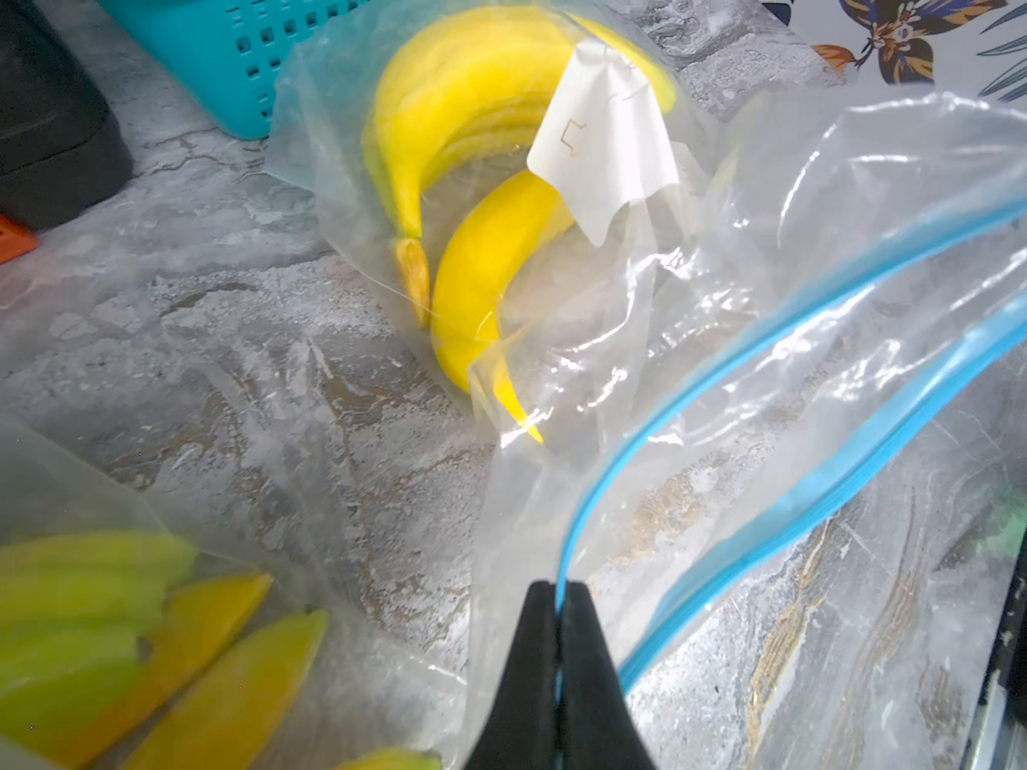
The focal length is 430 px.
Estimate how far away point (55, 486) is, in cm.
16.7
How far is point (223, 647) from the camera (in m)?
0.149
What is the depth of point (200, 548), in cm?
17.1
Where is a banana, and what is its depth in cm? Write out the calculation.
Location: (218, 726)
Endpoints: (205, 673), (273, 732)
Span in pixels = sqrt((273 - 205)^2 + (732 - 673)^2) = 90 px
Physical span: about 2.9 cm
Depth = focal length * physical span / span in pixels = 430 * 2.9 / 90 = 13.9 cm
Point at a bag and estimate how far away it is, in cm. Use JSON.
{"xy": [124, 621], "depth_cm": 11.8}
